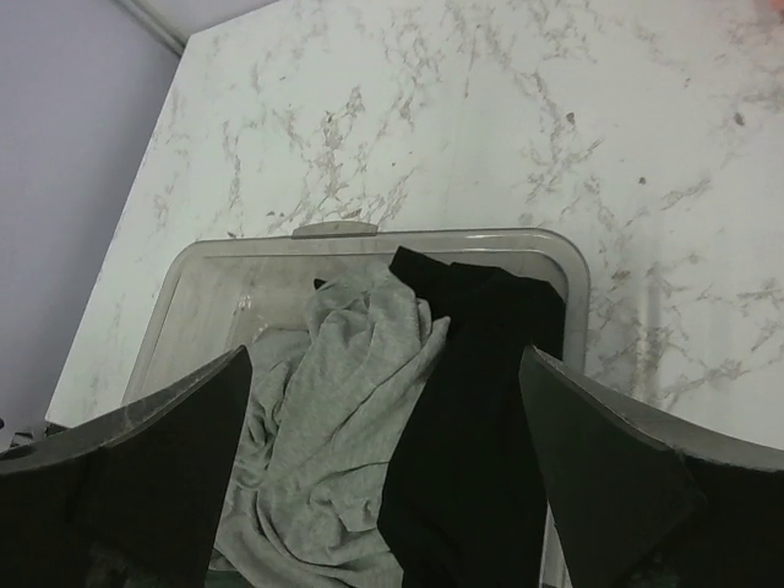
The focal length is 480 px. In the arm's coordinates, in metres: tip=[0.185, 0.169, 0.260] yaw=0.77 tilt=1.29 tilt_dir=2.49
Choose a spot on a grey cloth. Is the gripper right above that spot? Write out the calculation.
Grey cloth: pixel (336, 391)
Where the gripper would land: (552, 435)
Offset right in the image ≈ -0.139 m
Offset up in the image ≈ 0.035 m
Image right, in the arm's axes = (cos(yaw), sin(yaw)) = (cos(0.77), sin(0.77)) = (0.718, 0.696)
Image up, in the arm's axes = (-sin(yaw), cos(yaw)) = (-0.696, 0.718)
Move = offset right × image right + offset up × image up = -0.139 × (0.718, 0.696) + 0.035 × (-0.696, 0.718) = (-0.124, -0.072) m
Target = tip + move = (0.185, 0.169) + (-0.124, -0.072) = (0.061, 0.097) m
Length of the move = √((-0.124)² + (-0.072)²) = 0.143 m
Lined up (within 0.02 m)? 0.143 ≥ 0.02, so no
